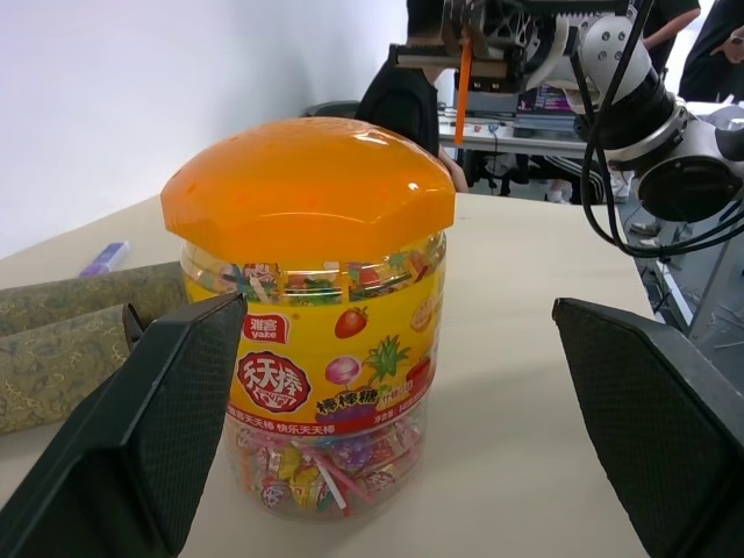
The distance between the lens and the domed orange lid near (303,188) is 6.6 inches.
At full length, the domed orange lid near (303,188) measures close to 4.9 inches.
